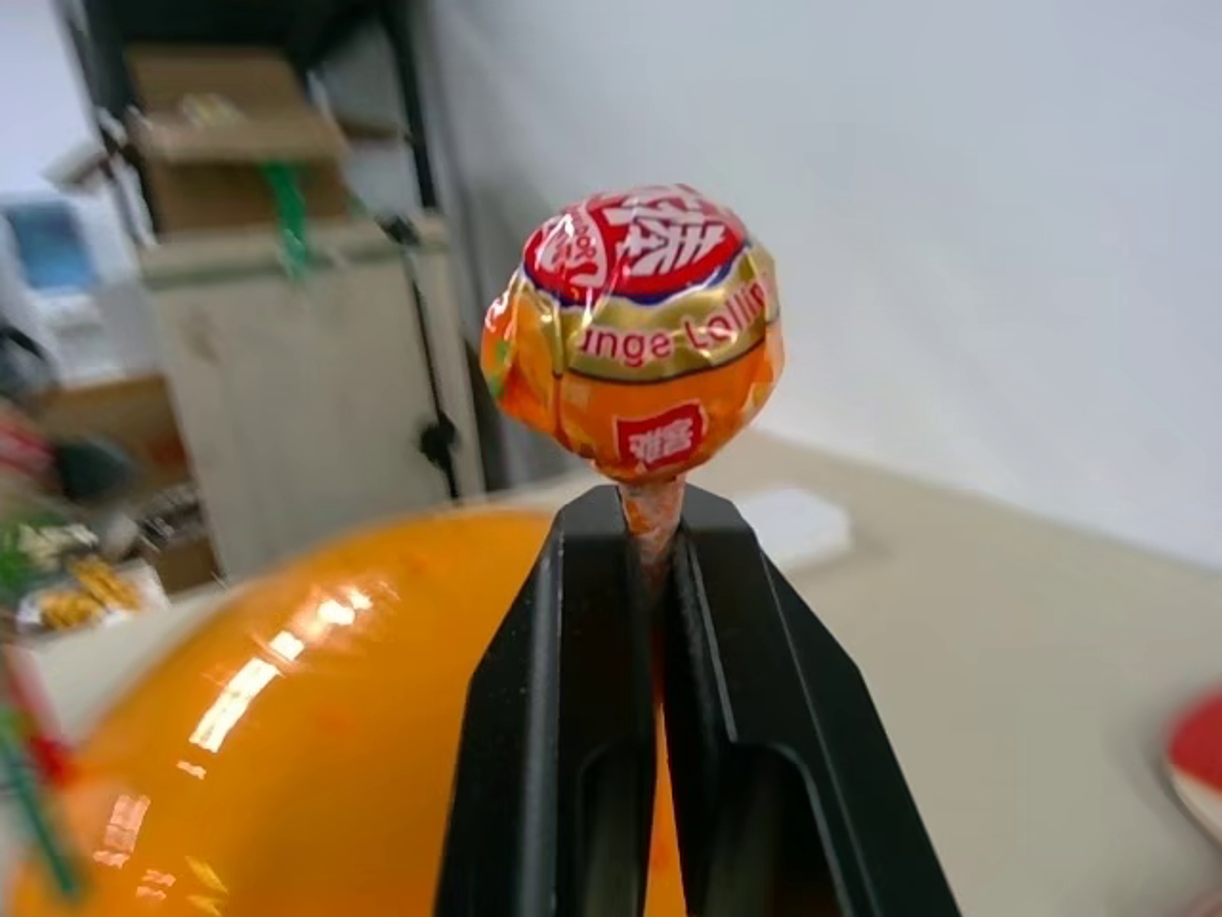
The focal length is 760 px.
- Planning a pinch grasp on the orange lollipop at (631, 331): how wide is it?
- 3 centimetres
